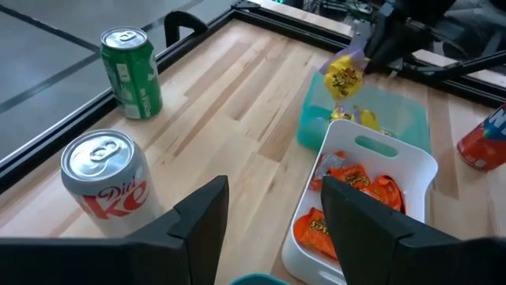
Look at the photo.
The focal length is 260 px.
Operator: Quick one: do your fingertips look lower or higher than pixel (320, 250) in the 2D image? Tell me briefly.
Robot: The fingertips are higher in the 2D image.
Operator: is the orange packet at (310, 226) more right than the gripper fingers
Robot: Yes.
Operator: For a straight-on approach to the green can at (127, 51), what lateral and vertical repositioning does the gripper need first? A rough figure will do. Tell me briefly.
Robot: Just 17 centimetres left and 6 centimetres up.
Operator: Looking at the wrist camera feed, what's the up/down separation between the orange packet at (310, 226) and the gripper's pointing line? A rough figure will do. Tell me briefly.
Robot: A correction of 14 centimetres down.
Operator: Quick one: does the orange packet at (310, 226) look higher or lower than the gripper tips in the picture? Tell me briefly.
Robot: The orange packet at (310, 226) is lower in the picture.
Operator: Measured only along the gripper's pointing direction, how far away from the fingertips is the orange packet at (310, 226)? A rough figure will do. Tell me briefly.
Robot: Looks like 15 centimetres.
